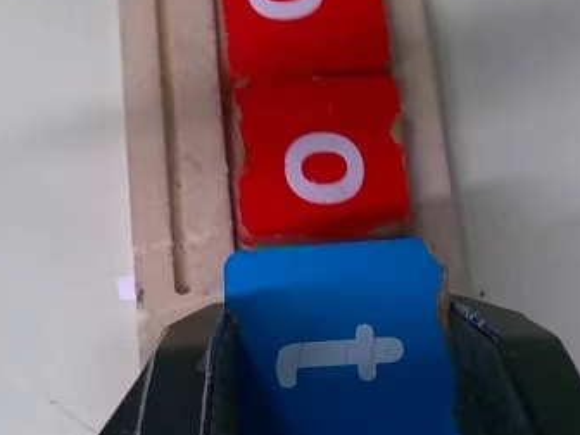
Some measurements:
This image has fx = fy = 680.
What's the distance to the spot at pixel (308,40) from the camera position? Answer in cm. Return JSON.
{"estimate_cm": 13.7}
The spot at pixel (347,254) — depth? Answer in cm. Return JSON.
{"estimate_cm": 9.6}
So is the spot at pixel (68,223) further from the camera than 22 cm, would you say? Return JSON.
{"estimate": false}
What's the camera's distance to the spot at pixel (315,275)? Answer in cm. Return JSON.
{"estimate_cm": 9.4}
